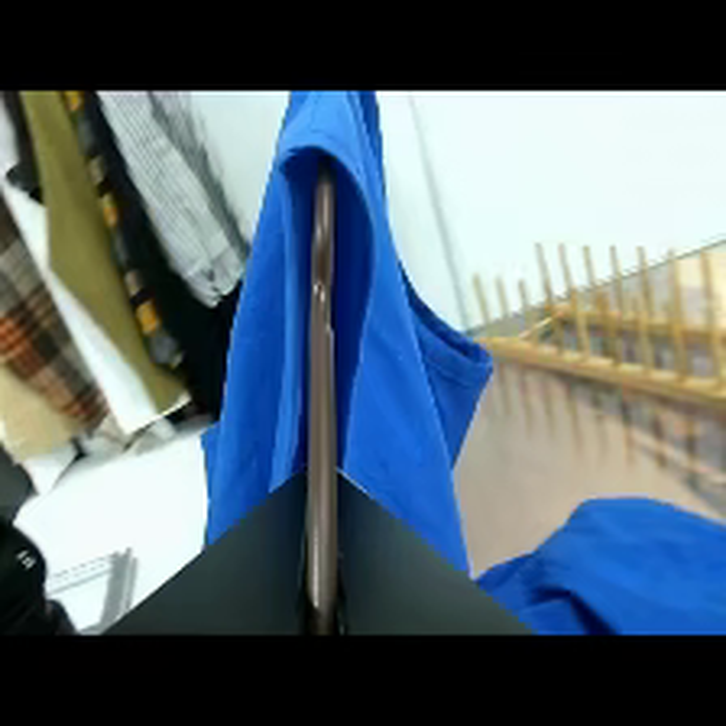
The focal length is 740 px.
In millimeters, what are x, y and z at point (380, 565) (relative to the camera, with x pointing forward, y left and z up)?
(113, -10, -25)

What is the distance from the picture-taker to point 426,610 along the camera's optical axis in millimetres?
99

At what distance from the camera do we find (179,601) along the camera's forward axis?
11.1 centimetres

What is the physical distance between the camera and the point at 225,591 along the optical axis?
0.112 meters

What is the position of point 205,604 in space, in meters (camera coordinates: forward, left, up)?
(0.110, 0.016, -0.030)

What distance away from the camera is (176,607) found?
0.356 ft

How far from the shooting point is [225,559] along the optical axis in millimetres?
122

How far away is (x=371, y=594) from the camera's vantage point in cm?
10.5

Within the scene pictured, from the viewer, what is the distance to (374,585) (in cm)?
10.8

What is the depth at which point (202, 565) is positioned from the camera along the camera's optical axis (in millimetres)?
122

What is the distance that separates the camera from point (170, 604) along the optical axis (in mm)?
109
